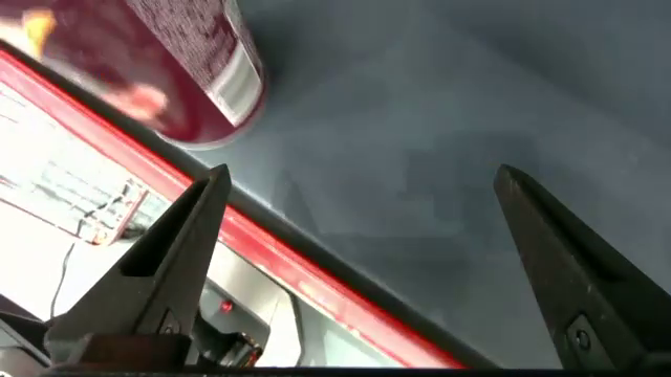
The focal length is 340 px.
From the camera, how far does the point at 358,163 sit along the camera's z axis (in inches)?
6.62

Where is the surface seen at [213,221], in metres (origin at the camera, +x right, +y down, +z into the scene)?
(-0.039, 0.010, 0.108)

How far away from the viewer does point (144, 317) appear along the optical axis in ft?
0.225

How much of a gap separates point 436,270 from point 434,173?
0.152ft

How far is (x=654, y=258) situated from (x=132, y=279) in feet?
0.693

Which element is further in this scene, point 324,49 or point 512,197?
point 324,49

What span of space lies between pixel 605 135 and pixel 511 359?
0.391 ft

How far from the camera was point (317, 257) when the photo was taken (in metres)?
0.161

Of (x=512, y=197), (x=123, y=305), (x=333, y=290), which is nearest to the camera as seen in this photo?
(x=123, y=305)

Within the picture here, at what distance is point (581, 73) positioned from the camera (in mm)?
178

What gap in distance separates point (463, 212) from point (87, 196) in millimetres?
1151

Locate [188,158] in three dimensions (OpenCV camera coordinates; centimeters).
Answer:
(-7.4, -1.6, 17.1)

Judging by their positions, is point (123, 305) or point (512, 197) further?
point (512, 197)

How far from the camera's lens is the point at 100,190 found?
3.283ft

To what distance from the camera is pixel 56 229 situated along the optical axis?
101.1 centimetres

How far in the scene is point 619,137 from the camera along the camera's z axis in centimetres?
17.1

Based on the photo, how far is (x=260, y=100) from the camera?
0.164 meters

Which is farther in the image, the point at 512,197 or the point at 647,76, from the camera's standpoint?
the point at 647,76

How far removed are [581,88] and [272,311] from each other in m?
0.789

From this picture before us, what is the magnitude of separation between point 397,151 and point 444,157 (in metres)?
0.023

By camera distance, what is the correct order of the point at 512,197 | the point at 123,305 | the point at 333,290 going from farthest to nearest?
1. the point at 333,290
2. the point at 512,197
3. the point at 123,305

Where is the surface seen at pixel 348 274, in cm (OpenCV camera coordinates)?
(0.6, 3.9, 15.9)

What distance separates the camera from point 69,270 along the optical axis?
1006 millimetres
